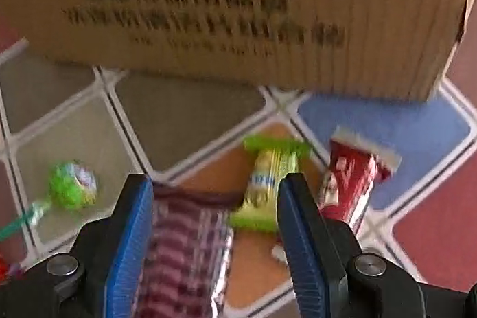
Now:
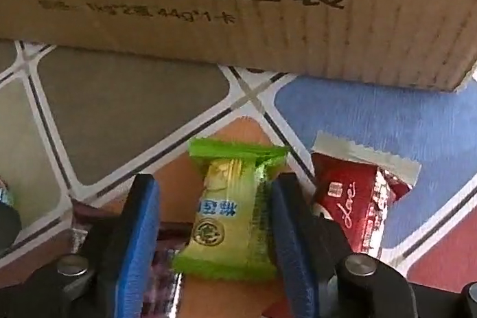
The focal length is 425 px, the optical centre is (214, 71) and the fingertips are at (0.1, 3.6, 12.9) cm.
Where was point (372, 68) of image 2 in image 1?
[365, 86]
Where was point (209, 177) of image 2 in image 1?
[258, 160]
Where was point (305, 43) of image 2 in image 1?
[318, 70]
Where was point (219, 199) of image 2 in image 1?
[265, 174]
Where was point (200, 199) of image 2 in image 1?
[251, 175]
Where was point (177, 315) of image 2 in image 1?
[230, 259]
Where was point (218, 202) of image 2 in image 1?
[264, 176]
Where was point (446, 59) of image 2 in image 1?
[414, 80]
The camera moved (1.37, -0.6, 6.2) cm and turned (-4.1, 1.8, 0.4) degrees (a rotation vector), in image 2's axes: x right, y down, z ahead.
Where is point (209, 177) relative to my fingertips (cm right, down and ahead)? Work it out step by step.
Same point in image 1: (258, 160)
Lens distortion: small
Without the rotation = (258, 160) rotated by (4.1, -1.8, -0.4) degrees = (245, 128)
Disparity in y = 128 - 177 = -49 px
Pixels from centre = 128 - 71 = 57 px
Depth = (focal length · move down - pixels from centre · move ahead) / disparity = (425 · (-0.6) - 57 · 6.2) / (-49) = (-255 - 353.4) / (-49) = -608.4 / (-49) = 12.4 cm
Right of the camera = (x - centre x) · depth / focal length = (209 - 214) · 12.4 / 425 = -0.1 cm
Down from the camera = (y - centre y) · depth / focal length = (177 - 71) · 12.4 / 425 = 3.1 cm
Offset = (right, down, depth) - fingertips = (-0.1, 3.1, 12.4) - (0.1, 3.6, 12.9) = (-0.2, -0.5, -0.5) cm
Between the fingers? yes
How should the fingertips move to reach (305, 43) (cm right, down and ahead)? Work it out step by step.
Same point in image 1: (318, 70)
Lens distortion: small
Without the rotation = (318, 70) rotated by (4.1, -1.8, -0.4) degrees = (304, 39)
Disparity in y = 39 - 43 = -4 px, too small to triangulate
Estimated depth ≈ 12.6 cm
Right of the camera = (x - centre x) · depth / focal length = (305 - 214) · 12.6 / 425 = 2.7 cm
Down from the camera = (y - centre y) · depth / focal length = (43 - 71) · 12.6 / 425 = -0.8 cm
Offset = (right, down, depth) - fingertips = (2.7, -0.8, 12.6) - (0.1, 3.6, 12.9) = (2.6, -4.4, -0.3) cm
Between the fingers? no
